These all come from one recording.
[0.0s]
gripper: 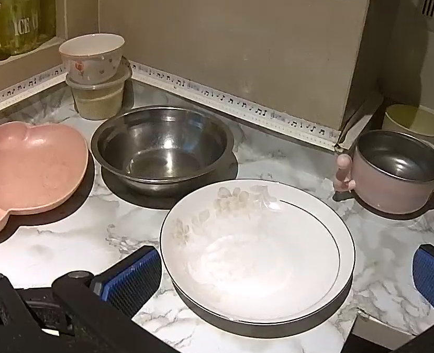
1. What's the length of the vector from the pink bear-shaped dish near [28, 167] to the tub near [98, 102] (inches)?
~6.8 inches
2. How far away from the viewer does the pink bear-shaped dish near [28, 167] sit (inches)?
~21.3 inches
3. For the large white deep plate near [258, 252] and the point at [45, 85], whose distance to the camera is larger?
the point at [45, 85]
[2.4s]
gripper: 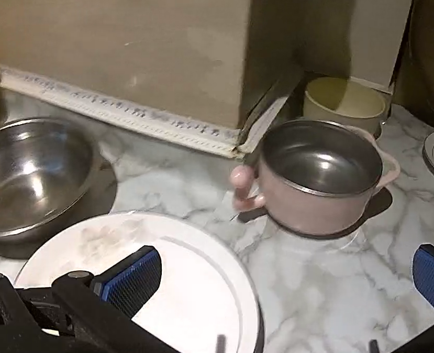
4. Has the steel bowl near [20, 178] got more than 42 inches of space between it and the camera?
no
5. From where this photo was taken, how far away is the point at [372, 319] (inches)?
~12.6 inches
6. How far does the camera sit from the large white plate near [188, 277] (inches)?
~13.2 inches
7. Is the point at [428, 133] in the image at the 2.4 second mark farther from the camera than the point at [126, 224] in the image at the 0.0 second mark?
yes
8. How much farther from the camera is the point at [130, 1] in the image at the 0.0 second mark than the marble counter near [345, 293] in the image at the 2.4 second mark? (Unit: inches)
11.1 inches
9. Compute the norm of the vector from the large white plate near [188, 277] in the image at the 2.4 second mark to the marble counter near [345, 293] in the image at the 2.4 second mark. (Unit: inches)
~5.7 inches
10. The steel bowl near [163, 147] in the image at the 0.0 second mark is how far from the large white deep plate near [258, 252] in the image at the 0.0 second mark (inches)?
~9.6 inches
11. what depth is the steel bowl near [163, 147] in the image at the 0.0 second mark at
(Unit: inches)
~23.4 inches
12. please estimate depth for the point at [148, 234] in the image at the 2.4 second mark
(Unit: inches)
~14.2 inches
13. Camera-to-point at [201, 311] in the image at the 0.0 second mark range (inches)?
~14.7 inches
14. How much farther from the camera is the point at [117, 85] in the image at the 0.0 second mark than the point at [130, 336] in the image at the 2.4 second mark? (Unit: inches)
22.7 inches
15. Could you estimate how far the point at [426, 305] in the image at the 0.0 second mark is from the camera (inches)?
~14.7 inches
